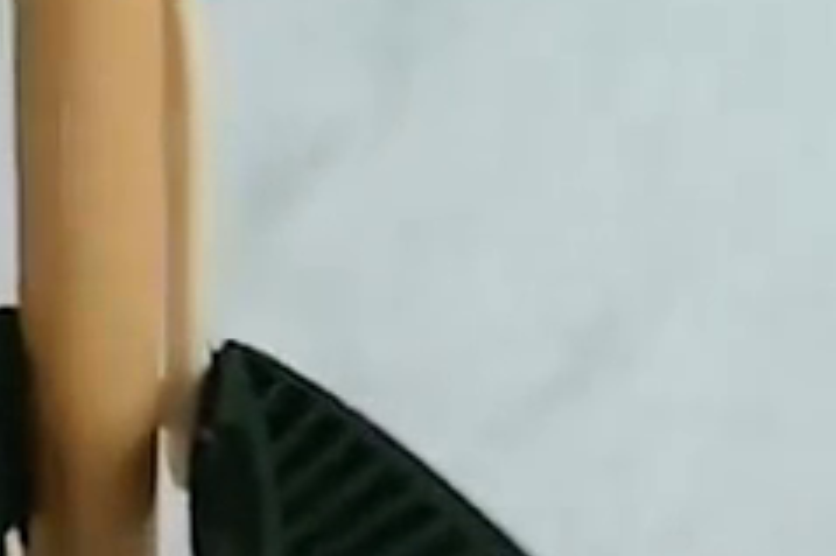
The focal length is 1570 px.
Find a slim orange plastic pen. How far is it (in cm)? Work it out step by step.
Position in the image: (92, 138)
Edge pixels: (23, 349), (205, 346)
Size in the image = √((205 - 23)² + (349 - 346)²) = 182 px
Physical size ≈ 1.7 cm
Distance = focal length · physical size / size in the image = 1570 · 1.7 / 182 = 14.7 cm
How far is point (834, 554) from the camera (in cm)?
23.2
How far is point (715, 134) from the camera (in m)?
0.255
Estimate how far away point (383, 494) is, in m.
0.117
